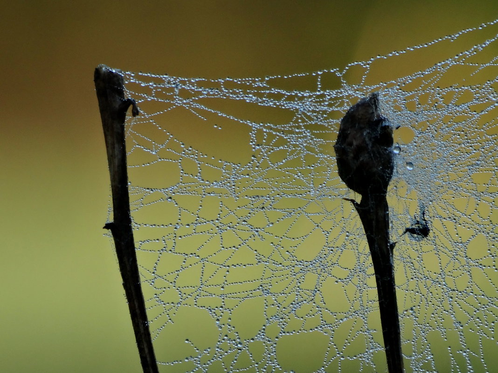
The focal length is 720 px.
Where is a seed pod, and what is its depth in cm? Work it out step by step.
Position in the image: (365, 148)
Edges: (363, 99), (366, 193)
Size in pixels = sqrt((366 - 363)^2 + (193 - 99)^2) = 94 px
True size: about 1.0 cm
Depth = focal length * true size / size in pixels = 720 * 1.0 / 94 = 7.7 cm
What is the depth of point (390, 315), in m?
0.081
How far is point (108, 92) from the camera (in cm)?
8.0
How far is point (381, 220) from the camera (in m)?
0.080
